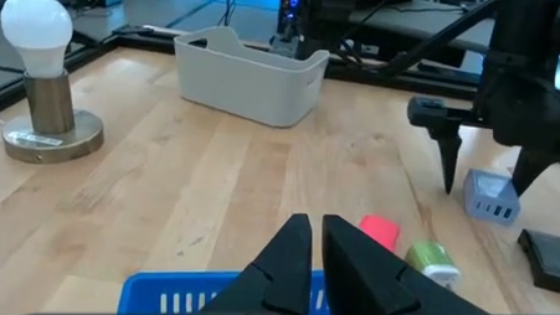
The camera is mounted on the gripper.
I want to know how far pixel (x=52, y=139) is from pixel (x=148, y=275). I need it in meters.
0.261 meters
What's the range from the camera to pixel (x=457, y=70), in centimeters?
90.6 centimeters
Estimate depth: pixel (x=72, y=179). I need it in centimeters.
38.6 centimeters
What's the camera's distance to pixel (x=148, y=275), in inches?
8.7 inches
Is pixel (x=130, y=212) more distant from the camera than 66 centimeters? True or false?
False
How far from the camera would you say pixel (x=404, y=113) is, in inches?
25.6 inches
